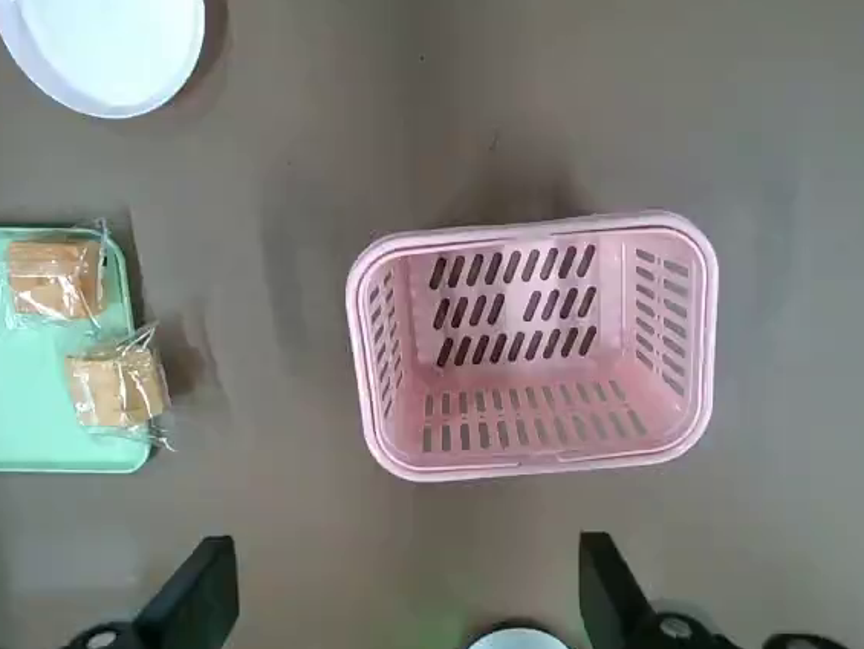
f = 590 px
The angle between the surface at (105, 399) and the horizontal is 4 deg.
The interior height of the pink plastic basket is 15.6 cm.
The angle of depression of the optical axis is 74 deg.
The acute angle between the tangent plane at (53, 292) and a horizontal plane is 3 deg.
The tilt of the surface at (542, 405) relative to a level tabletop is 86 deg.
